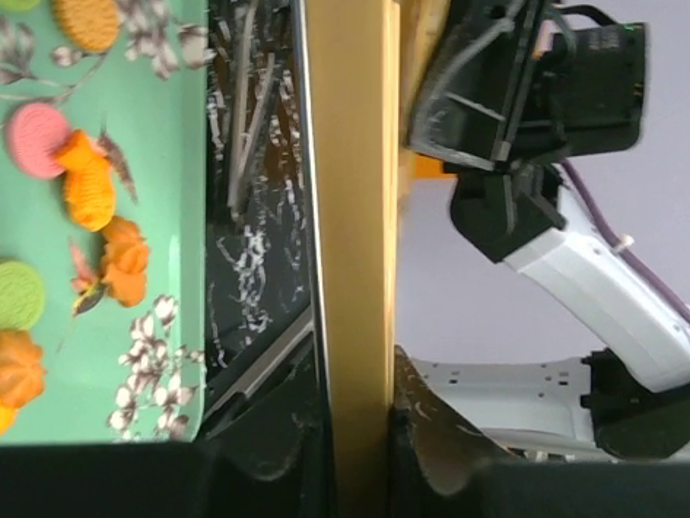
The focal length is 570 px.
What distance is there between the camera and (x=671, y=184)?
71.3cm

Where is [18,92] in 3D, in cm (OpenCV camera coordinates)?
(-19.4, -9.9, 34.6)

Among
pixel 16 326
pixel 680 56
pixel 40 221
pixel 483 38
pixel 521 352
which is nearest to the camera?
pixel 483 38

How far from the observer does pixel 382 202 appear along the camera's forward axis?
0.09 meters

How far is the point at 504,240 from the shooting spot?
14.96 inches

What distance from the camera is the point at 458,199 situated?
367 mm

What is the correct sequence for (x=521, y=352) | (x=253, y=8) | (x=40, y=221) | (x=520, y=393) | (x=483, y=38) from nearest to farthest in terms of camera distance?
(x=483, y=38) → (x=40, y=221) → (x=520, y=393) → (x=253, y=8) → (x=521, y=352)

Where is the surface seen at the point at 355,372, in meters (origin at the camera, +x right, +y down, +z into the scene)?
(0.002, 0.019, 0.093)

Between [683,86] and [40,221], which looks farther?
[683,86]

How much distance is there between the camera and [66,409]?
0.38 metres

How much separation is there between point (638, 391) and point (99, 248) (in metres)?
0.43

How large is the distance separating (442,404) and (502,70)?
20.1cm

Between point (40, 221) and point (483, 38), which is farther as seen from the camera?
point (40, 221)

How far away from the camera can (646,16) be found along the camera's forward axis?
662 mm

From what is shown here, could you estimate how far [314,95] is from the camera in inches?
3.14

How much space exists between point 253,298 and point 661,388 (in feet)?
1.29

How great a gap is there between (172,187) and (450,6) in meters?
0.29

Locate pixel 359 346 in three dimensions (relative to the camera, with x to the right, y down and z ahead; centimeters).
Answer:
(0.2, 1.4, 9.4)

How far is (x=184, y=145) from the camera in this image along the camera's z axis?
48.7cm

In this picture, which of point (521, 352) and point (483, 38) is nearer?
point (483, 38)

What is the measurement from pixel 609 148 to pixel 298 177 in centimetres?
41.6

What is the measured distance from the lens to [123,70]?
0.42 metres
